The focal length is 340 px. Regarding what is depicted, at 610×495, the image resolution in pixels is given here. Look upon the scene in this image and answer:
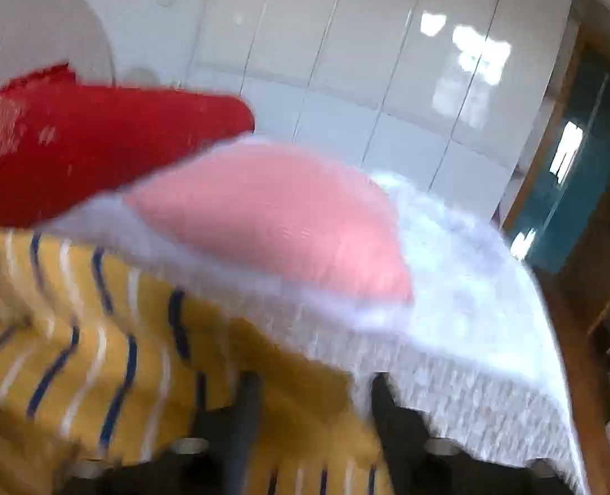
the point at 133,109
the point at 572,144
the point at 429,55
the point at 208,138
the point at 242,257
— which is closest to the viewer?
the point at 242,257

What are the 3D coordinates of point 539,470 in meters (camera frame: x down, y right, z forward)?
(0.053, 0.058, 0.056)

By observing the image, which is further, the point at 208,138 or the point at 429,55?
the point at 429,55

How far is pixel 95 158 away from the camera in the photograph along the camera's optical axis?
0.525 metres

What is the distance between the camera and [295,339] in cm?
36.8

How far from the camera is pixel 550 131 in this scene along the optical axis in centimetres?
202.6

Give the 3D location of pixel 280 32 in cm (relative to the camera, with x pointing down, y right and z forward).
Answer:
(-129.3, -14.9, 175.4)

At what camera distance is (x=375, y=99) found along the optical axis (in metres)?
1.803

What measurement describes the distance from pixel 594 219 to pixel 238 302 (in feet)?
10.383

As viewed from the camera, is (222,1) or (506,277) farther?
(222,1)

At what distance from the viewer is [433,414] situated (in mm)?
309

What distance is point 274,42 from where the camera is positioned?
1.788 meters

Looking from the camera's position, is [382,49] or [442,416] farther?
[382,49]

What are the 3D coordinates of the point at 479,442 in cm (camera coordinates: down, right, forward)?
(19.8, 18.3, 27.9)

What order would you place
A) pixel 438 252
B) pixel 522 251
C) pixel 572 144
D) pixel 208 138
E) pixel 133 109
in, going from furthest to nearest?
pixel 522 251
pixel 572 144
pixel 208 138
pixel 438 252
pixel 133 109

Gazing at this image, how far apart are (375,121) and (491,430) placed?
5.984 feet

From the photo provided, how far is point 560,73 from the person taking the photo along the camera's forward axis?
1772 millimetres

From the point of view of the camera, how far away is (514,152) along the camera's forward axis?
169.3cm

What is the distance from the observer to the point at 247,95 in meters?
1.979

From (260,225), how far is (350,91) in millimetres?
1674

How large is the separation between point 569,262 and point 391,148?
2.047 meters

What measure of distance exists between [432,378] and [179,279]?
0.330m

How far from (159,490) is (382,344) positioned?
366mm
